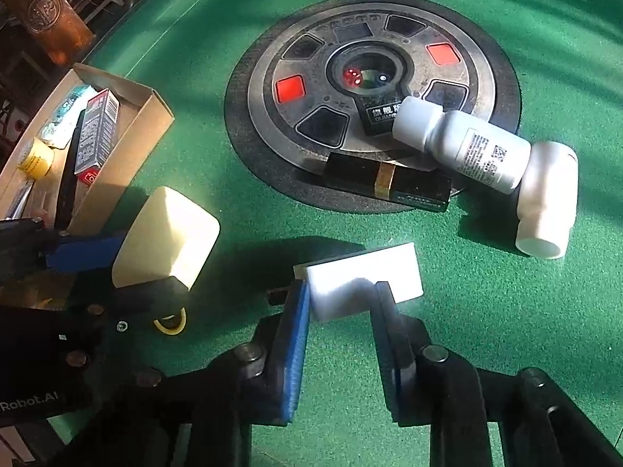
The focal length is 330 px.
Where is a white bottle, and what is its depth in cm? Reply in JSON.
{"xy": [465, 143], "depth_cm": 16.7}
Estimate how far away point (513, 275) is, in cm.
16.5
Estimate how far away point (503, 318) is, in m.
0.157
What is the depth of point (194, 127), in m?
0.241
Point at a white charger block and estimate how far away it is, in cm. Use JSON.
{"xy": [340, 284], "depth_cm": 11.3}
